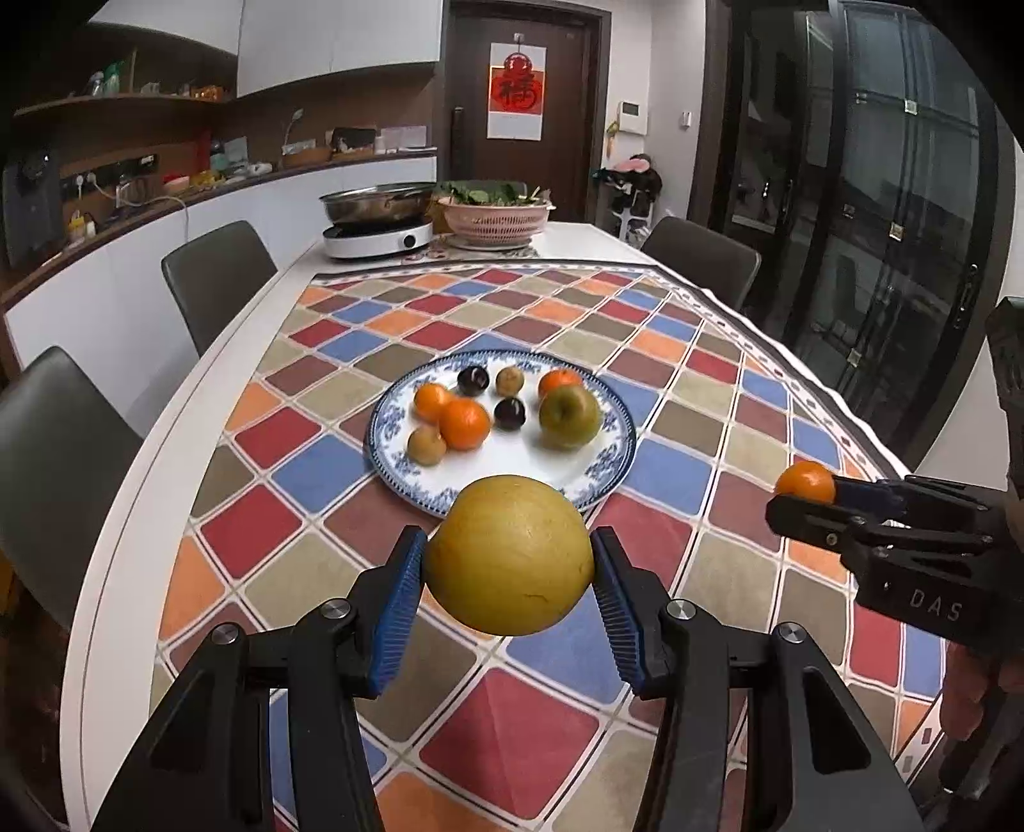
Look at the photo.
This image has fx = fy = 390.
Towing the green pear at (568, 416) and the orange at (806, 482) away from the lens together, is the orange at (806, 482) the trailing one? -> yes
Would a depth camera at this viewpoint give the large yellow pear at (511, 554) a lesser depth reading than the orange at (806, 482)? -> yes
If this photo were rotated 360 degrees, which side would the orange at (806, 482) be on, left or right? -> right
Would it be a mistake to describe the large yellow pear at (511, 554) as being to the left of the orange at (806, 482) in this photo? -> no
Suppose a depth sensor's output is colored so far things are bright and near things are dark. Which of the large yellow pear at (511, 554) or the green pear at (568, 416) shows up brighter? -> the green pear
